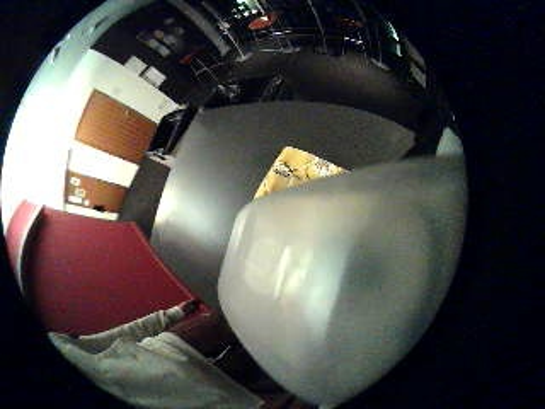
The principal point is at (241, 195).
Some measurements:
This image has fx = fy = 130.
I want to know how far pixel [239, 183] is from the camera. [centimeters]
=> 32.5
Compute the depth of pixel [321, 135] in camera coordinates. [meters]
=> 0.258
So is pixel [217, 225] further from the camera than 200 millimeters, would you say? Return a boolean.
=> true
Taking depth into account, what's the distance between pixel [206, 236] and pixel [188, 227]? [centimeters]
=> 7.8
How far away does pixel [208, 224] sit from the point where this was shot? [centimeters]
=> 33.8
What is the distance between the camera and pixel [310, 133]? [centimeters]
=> 27.0
